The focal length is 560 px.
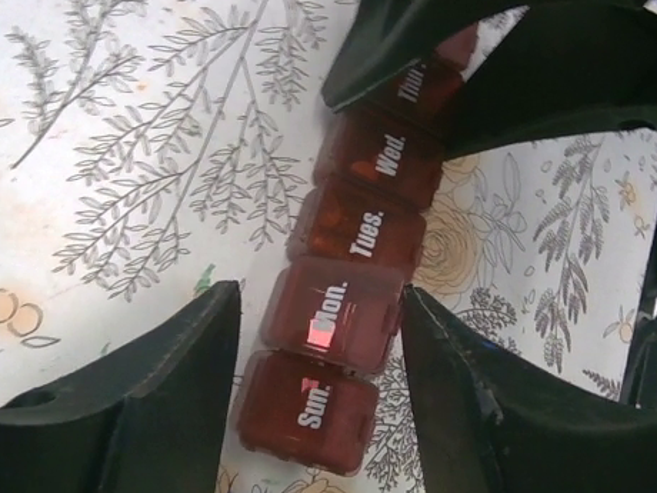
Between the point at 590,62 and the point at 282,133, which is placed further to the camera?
the point at 282,133

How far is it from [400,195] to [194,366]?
0.334 ft

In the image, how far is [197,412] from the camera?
0.104 metres

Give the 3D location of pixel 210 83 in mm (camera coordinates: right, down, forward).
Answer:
(-40, -55, 188)

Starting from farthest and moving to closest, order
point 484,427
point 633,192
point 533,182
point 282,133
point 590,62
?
point 633,192, point 533,182, point 282,133, point 590,62, point 484,427

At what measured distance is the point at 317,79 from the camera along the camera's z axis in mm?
204

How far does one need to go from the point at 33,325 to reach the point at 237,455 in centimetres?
7.2

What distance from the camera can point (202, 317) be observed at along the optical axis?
114 millimetres

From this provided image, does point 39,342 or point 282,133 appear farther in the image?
point 282,133

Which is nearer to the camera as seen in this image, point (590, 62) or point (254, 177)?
point (590, 62)

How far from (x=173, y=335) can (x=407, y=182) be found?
10.5cm

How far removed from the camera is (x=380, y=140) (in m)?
0.183

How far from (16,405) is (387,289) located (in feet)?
0.381

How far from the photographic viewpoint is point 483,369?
0.291 feet

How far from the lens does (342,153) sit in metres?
0.177

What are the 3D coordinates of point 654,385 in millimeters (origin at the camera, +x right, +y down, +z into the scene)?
(147, 62, 253)

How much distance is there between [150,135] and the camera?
178mm

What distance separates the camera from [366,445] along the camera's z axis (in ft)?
0.550

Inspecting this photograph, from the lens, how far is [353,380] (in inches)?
6.56

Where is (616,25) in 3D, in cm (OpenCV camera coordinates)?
(7.9, -6.1, 15.1)

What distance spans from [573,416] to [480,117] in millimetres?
139

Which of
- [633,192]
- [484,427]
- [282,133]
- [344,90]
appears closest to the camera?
[484,427]

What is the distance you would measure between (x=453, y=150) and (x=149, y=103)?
4.08 inches
